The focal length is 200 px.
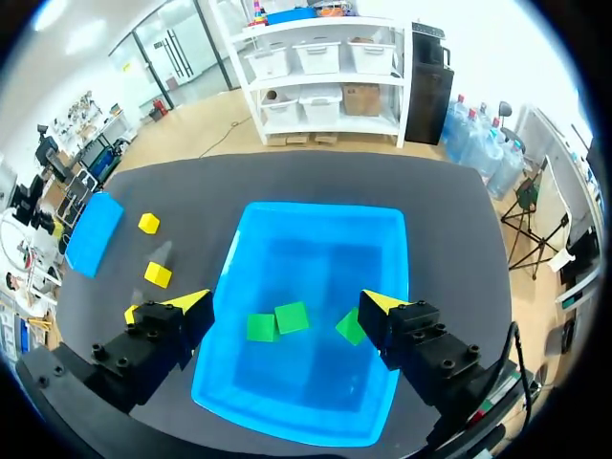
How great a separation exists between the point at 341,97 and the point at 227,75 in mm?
2522

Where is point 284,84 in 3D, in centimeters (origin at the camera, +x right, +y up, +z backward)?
(-6.1, 91.1, -110.4)

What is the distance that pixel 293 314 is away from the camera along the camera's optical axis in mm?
186

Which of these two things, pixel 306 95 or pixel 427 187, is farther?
pixel 306 95

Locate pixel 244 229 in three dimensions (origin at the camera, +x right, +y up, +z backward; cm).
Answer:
(-5.4, -0.6, -21.6)

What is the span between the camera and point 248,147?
165.4cm

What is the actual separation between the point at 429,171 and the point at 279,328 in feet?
1.099

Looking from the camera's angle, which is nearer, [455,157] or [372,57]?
[372,57]

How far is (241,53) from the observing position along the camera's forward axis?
1.374 m

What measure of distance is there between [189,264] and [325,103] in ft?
4.339

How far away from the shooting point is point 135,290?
280mm

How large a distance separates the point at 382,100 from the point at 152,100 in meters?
4.374

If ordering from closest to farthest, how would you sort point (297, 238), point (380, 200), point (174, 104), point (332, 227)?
point (332, 227) < point (297, 238) < point (380, 200) < point (174, 104)

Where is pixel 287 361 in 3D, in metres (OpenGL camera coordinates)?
(-0.007, -0.155, -0.188)

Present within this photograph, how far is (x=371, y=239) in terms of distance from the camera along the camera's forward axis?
225mm

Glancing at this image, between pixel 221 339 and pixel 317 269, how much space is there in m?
0.139

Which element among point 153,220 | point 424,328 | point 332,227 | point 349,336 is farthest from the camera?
point 153,220

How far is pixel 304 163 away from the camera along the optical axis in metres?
0.350

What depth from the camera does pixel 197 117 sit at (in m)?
2.438

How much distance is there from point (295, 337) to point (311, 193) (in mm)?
206

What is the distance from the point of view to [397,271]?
0.539 feet

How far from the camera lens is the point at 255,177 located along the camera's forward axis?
35.6 centimetres

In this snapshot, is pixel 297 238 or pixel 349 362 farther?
pixel 297 238
